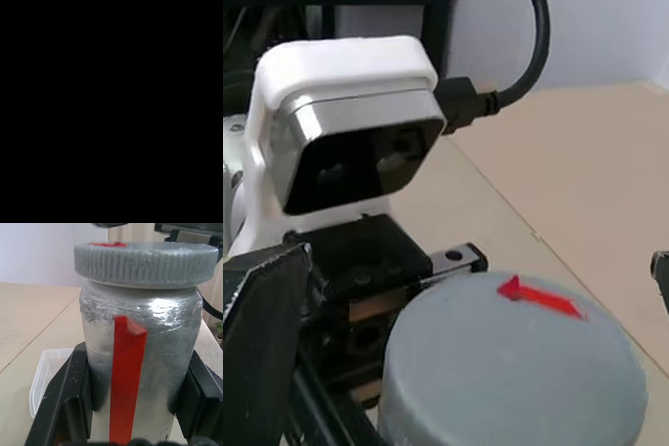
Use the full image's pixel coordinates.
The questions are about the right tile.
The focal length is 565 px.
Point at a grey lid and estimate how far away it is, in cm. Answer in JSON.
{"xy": [506, 388], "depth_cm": 9.1}
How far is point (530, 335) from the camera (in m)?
0.10
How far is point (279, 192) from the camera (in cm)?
15.6
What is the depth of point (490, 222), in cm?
51.1
